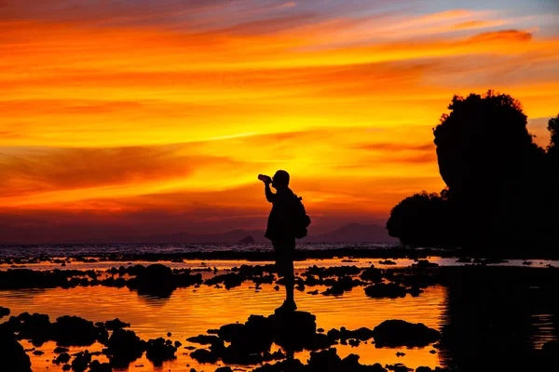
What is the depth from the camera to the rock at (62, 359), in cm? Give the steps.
Edges: (53, 359), (70, 357)
Physical span across the view ≈ 35.8 cm
Apparent span = √((70 - 53)² + (359 - 357)²) = 17 px
Focal length ≈ 820 px
Depth = focal length · physical span / apparent span = 820 · 35.8 / 17 = 1726.8 cm
